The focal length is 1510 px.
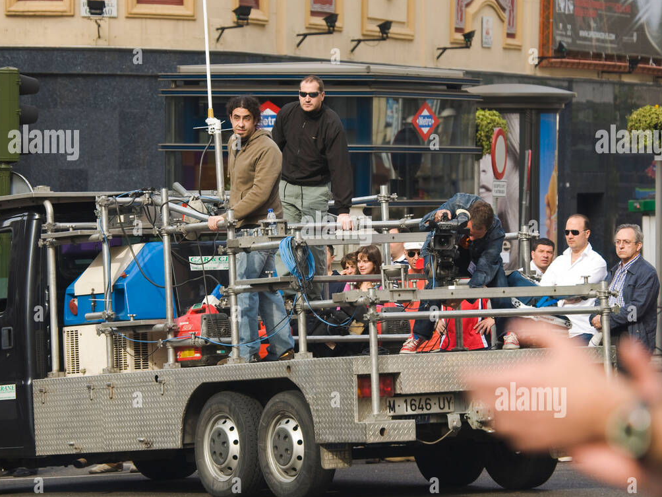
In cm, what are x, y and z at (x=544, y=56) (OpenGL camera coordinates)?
(508, 457, -3602)

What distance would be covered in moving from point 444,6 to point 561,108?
3734 mm

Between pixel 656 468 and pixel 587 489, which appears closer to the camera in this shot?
pixel 656 468

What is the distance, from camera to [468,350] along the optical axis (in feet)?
33.0

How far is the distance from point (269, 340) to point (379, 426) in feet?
5.42

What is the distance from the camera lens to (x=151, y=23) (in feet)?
86.9

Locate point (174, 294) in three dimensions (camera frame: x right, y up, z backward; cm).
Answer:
(-117, -34, -1132)

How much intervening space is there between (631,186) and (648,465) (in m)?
37.9

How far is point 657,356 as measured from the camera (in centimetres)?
2673

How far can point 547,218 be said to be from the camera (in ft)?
107

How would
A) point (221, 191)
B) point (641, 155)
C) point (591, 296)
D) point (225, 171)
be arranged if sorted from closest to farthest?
point (591, 296) → point (221, 191) → point (225, 171) → point (641, 155)

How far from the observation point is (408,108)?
80.7 ft

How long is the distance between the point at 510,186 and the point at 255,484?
20391 mm

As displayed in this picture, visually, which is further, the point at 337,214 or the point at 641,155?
the point at 641,155

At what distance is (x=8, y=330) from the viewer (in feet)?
37.5

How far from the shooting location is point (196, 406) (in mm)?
10558

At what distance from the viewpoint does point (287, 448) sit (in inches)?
383

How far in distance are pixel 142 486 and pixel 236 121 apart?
343cm

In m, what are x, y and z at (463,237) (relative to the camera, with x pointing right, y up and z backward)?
(0.89, 0.08, -10.13)

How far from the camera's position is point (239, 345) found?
33.6ft

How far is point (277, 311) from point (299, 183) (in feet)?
4.42

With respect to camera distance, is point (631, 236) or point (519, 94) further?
point (519, 94)

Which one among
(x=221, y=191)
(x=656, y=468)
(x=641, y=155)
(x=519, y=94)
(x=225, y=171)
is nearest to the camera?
(x=656, y=468)
